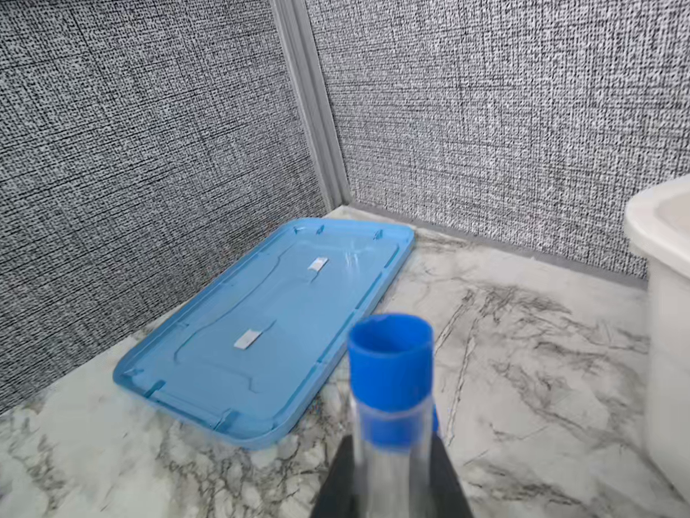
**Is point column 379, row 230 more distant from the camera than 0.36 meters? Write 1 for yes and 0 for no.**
1

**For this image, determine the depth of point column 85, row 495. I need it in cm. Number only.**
34.8

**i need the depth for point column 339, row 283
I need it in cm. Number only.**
48.7

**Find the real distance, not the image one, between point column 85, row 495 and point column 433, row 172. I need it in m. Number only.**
0.509

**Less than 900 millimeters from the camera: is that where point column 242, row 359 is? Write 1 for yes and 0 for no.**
1

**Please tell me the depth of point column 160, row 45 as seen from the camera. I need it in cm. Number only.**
53.2

